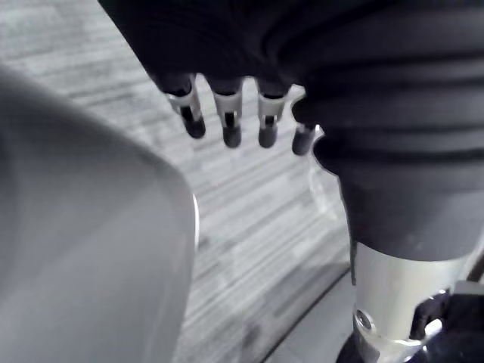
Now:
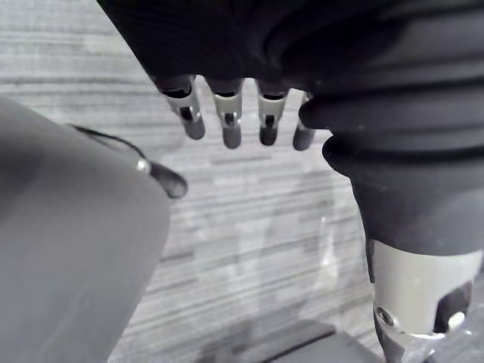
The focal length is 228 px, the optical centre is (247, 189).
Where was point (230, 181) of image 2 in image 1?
[217, 163]
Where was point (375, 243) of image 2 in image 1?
on the gripper
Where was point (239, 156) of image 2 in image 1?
[217, 139]
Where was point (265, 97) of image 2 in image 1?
on the gripper
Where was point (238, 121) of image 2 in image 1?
on the gripper
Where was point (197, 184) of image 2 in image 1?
[188, 176]
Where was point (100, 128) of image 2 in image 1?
hidden
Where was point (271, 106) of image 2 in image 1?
on the gripper
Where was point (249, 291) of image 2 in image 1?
[269, 257]
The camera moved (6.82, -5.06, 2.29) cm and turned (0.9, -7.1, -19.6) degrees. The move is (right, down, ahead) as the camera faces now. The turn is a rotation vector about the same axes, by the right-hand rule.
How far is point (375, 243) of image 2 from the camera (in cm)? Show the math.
In image 1: it moves with the camera, so can't triangulate
Depth ≈ 8.0 cm
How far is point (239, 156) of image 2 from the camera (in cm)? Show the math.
In image 1: (217, 139)
Lens distortion: small
Without the rotation = (217, 139) rotated by (-0.9, 7.1, 19.6) degrees = (263, 141)
Shift in x = 263 - 239 = 24 px
Pixels from centre = 263 - 247 = 16 px
Depth = (focal length × move right - pixels from centre × move ahead) / shift = (228 × 6.82 - 16 × 2.29) / 24 = (1554.96 - 36.64) / 24 = 1518.32 / 24 = 63.3 cm
